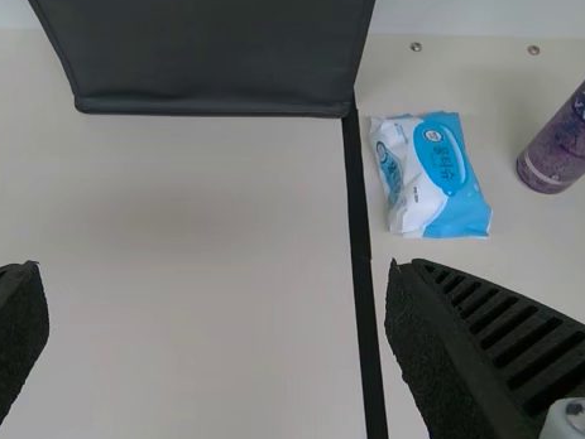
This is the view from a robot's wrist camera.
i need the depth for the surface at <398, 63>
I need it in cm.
60.1 centimetres
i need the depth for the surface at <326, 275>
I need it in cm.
46.4 centimetres
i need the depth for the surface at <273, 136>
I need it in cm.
53.5 centimetres
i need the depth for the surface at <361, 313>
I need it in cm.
45.0 centimetres
